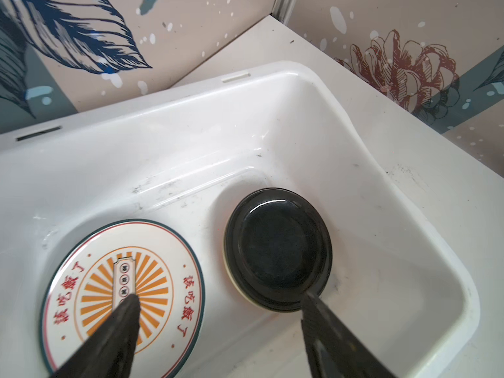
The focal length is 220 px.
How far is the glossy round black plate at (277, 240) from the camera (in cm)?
31.0
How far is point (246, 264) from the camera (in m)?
0.295
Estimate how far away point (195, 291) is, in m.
0.277
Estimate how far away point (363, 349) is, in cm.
6.5
